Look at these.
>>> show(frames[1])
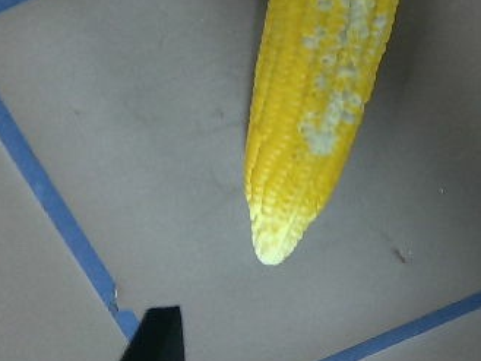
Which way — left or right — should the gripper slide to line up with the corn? Left.
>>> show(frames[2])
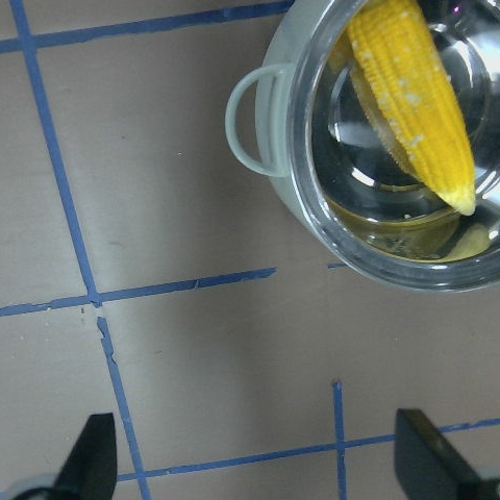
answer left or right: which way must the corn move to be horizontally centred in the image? Left.
